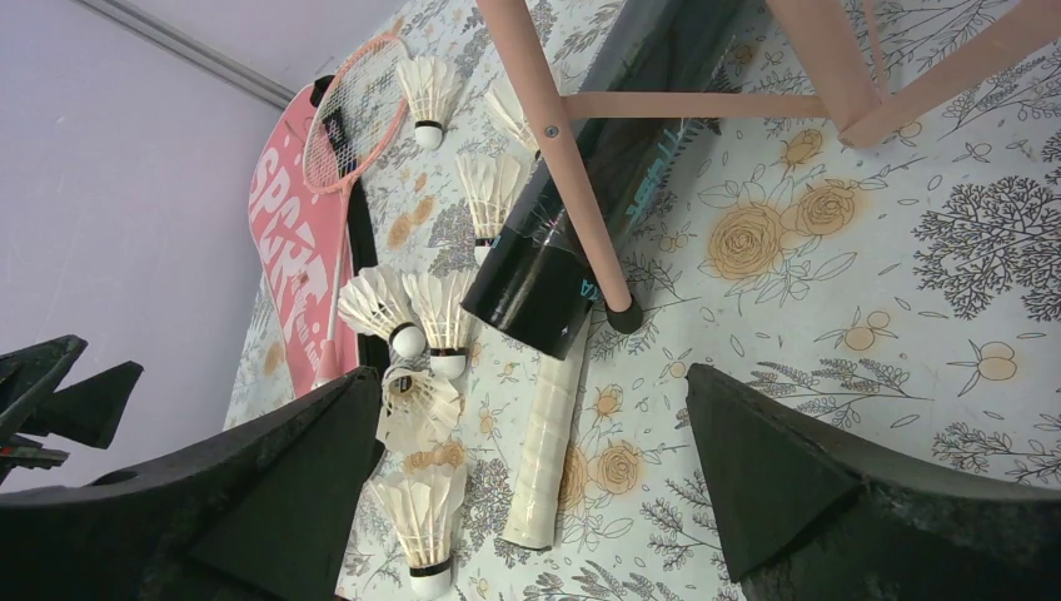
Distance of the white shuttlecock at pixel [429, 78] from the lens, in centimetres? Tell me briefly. It's roughly 51.5 centimetres from the lens.
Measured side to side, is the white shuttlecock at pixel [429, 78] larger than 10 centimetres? No.
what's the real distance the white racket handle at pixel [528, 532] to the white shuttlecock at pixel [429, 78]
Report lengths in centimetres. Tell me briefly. Around 41.7 centimetres.
